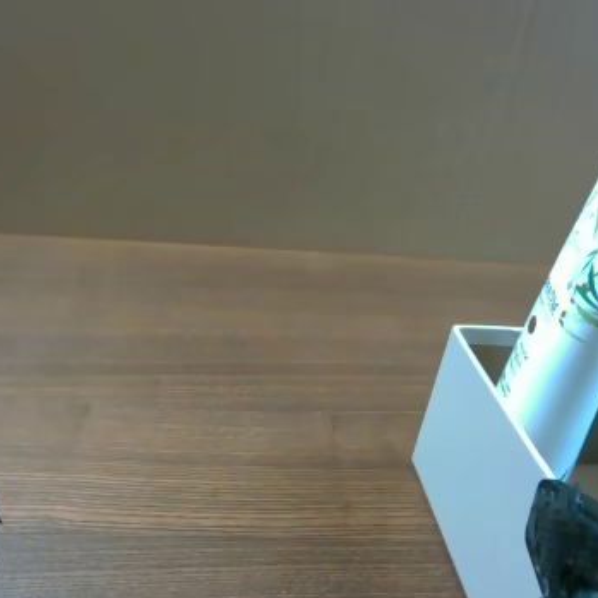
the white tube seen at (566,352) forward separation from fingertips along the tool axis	5.0 inches
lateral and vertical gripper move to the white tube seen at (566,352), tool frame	right: 4.9 inches / down: 1.7 inches
